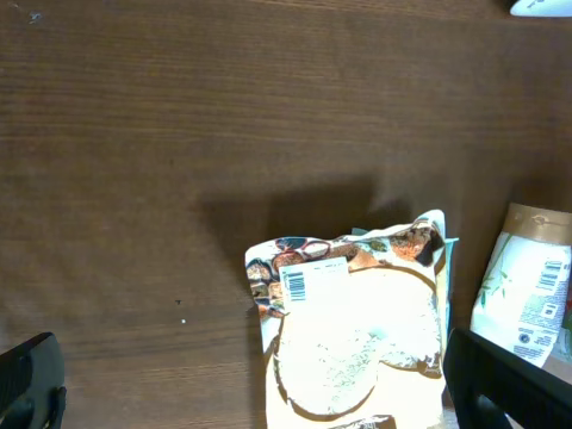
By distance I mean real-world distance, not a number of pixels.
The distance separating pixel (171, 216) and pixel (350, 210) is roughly 5.8 in.
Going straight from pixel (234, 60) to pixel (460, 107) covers 7.9 in.
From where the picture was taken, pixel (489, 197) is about 14.3 in away.
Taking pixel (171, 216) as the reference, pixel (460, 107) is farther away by 2.3 in.
